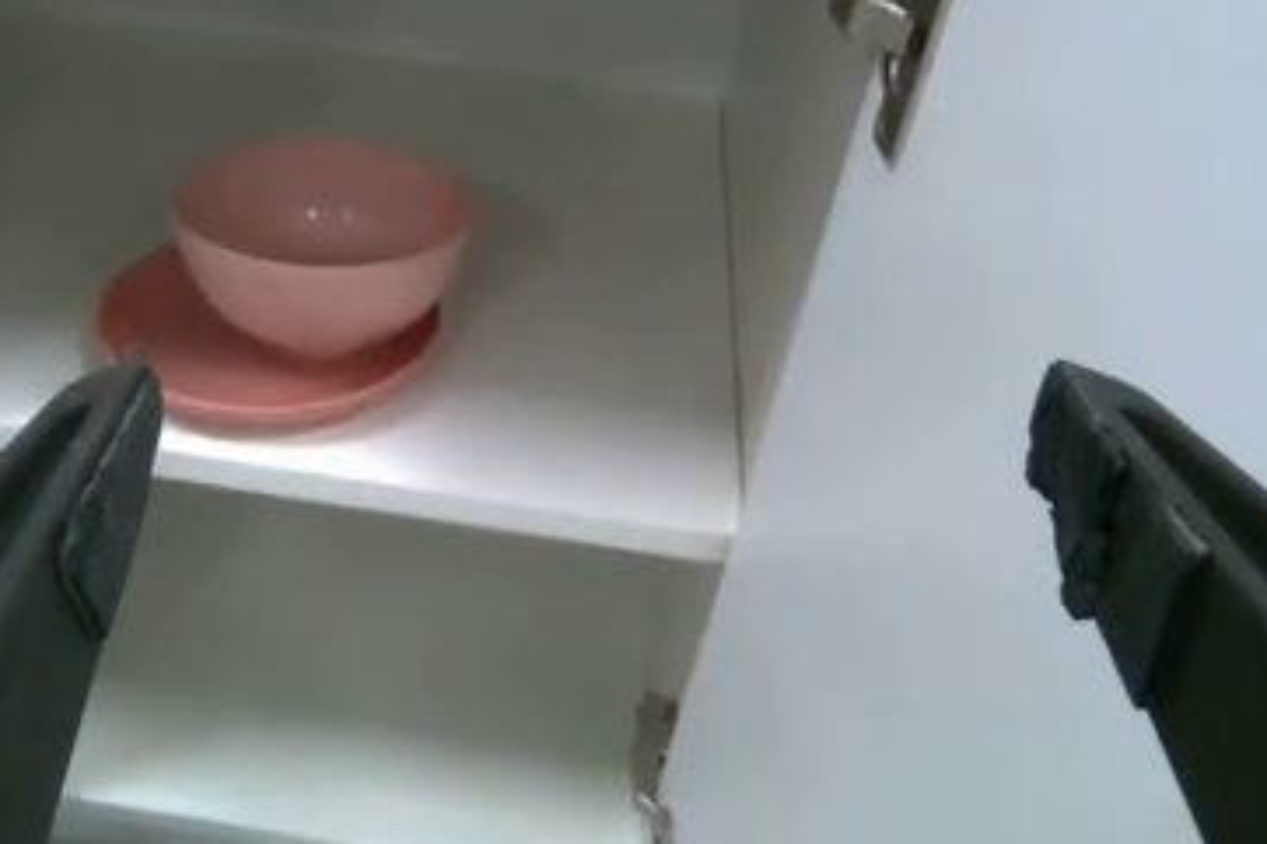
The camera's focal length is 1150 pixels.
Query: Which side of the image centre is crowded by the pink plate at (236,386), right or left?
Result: Left
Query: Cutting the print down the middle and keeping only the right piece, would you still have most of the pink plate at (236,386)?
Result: No
